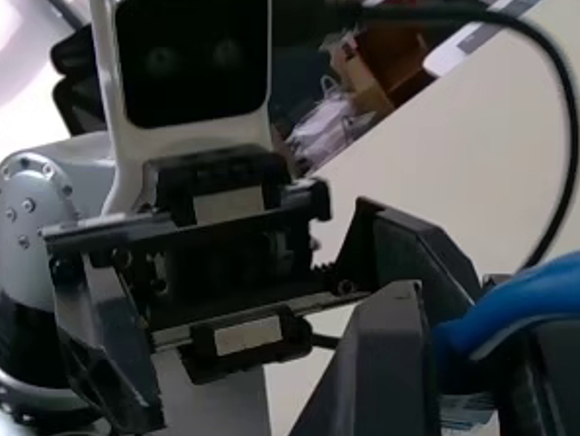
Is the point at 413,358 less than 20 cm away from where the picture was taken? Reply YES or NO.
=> YES
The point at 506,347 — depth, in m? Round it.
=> 0.08 m, roughly.
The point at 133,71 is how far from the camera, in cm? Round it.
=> Roughly 19 cm.
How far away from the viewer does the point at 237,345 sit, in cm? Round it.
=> Depth: 21 cm.
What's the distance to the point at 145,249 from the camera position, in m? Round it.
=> Depth: 0.20 m.
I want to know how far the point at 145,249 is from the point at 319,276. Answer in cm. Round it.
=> Close to 5 cm.
